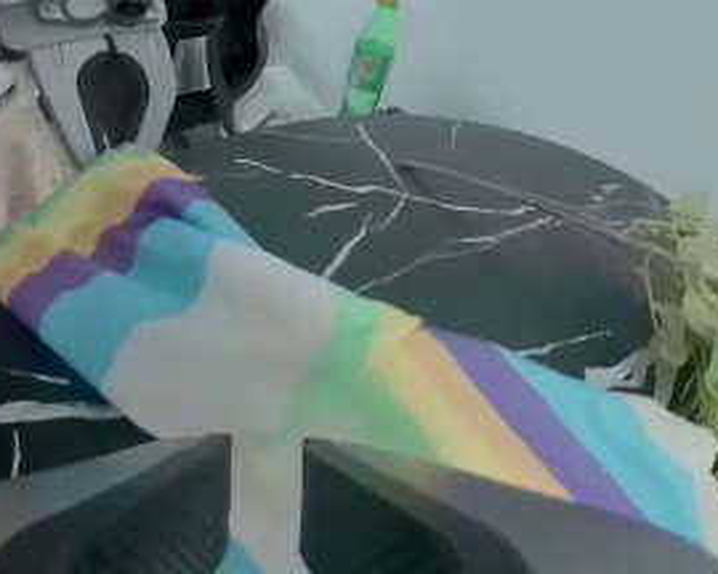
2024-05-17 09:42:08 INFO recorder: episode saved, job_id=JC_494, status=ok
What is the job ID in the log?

JC_494

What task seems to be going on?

A robot seems to be handling or folding a striped cloth.

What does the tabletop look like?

Black with white marble-like veins

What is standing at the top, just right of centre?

A green bottle

Range to the green bottle at <373, 54>?

20.9 inches

Could you estimate how much farther point <581, 410> is from the camera than point <248, 572>?

2.3 inches

